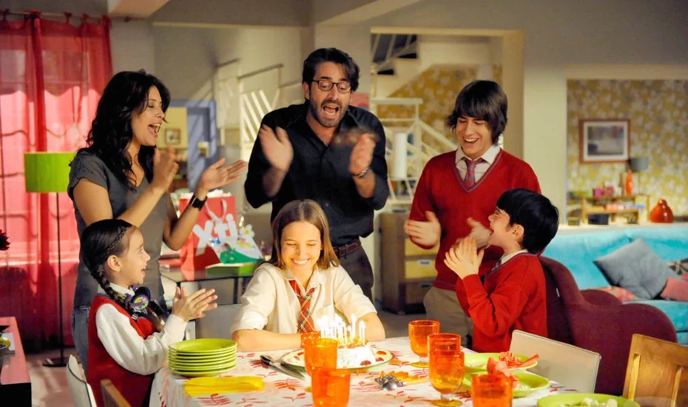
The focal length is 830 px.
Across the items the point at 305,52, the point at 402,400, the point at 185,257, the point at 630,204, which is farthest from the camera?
the point at 630,204

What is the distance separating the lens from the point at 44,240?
19.4 feet

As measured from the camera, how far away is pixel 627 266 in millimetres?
5590

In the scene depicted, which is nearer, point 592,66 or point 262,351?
point 262,351

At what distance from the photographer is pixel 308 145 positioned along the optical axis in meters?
2.95

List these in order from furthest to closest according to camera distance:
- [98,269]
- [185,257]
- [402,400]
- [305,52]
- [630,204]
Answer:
[630,204] > [305,52] > [185,257] > [98,269] > [402,400]

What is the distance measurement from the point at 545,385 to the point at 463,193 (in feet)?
3.34

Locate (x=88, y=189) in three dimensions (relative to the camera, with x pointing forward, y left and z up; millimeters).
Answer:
(2502, 767, 41)

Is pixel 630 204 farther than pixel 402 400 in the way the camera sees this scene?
Yes

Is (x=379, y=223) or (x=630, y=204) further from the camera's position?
(x=630, y=204)

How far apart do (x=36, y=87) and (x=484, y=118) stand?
407 centimetres

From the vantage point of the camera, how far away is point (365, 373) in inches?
85.0

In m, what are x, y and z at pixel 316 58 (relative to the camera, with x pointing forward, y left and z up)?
(2.84, 0.09, 0.49)

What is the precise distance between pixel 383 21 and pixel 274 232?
411cm

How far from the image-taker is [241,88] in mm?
10125

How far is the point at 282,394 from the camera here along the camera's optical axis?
1968mm

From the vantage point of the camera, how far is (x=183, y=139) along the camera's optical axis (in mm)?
10602

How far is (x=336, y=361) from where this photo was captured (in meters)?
2.06

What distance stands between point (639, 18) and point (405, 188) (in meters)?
2.84

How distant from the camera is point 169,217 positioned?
9.26 feet

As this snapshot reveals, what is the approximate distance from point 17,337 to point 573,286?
8.80 feet

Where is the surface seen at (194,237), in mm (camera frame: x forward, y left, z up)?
(4766, 857, -197)

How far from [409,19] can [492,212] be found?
3.93 metres
